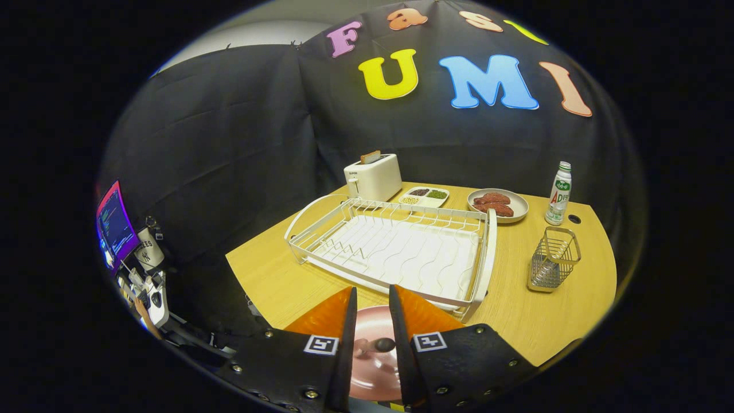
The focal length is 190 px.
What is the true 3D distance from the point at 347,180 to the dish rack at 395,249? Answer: Roughly 34 centimetres in a straight line.
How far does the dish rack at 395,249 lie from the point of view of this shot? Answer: Looks like 41 centimetres.
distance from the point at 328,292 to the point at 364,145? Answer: Close to 81 centimetres.
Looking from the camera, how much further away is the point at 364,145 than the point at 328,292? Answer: Looks like 58 centimetres.
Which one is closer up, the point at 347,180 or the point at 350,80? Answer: The closer one is the point at 347,180.
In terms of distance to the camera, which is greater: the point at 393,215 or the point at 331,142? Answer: Farther: the point at 331,142
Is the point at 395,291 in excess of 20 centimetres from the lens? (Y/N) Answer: N
